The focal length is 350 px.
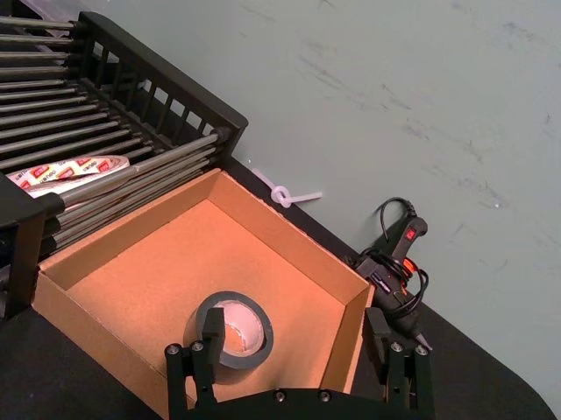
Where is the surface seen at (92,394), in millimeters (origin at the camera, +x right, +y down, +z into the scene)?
(-109, 102, 195)

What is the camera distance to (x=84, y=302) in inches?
9.02

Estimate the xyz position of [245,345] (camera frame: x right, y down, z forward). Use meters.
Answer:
(-0.028, 0.098, 0.258)

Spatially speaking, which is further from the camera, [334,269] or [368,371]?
[334,269]

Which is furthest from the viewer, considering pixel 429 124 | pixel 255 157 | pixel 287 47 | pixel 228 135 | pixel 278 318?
pixel 255 157

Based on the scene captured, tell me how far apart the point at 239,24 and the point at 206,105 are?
0.441 ft

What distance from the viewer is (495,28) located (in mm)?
310

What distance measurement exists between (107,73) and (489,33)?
15.94 inches

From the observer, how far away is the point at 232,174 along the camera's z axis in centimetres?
44.3

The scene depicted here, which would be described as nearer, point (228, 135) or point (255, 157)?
point (228, 135)

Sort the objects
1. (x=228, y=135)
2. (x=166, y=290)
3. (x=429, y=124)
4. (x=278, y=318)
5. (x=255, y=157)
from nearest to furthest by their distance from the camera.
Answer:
1. (x=166, y=290)
2. (x=278, y=318)
3. (x=228, y=135)
4. (x=429, y=124)
5. (x=255, y=157)

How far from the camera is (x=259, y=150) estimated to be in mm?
456

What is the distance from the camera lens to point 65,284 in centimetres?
22.4

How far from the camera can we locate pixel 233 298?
26.0cm

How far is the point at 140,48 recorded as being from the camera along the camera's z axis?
0.362 meters

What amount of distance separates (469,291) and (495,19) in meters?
0.289

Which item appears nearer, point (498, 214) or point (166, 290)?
point (166, 290)

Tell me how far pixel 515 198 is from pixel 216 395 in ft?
1.117

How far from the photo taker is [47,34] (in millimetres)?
376

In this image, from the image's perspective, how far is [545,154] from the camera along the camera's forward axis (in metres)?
0.329

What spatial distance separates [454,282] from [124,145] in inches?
15.94

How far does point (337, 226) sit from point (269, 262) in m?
0.132

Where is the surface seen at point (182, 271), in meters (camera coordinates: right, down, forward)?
(-0.084, 0.047, 0.288)
